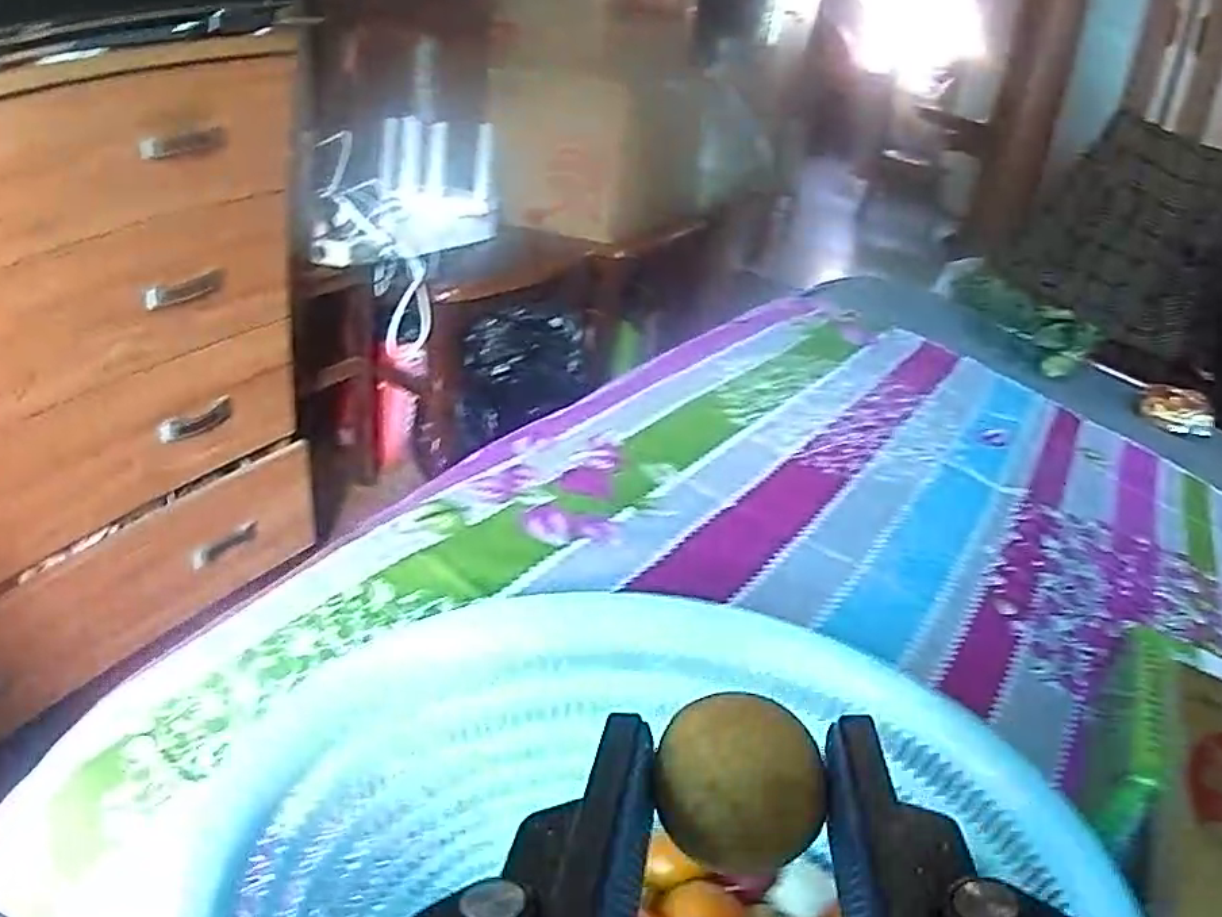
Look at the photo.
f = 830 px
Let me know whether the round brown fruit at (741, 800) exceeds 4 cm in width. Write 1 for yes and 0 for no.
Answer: 0
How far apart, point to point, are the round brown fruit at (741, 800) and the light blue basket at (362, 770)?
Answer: 22.6 cm
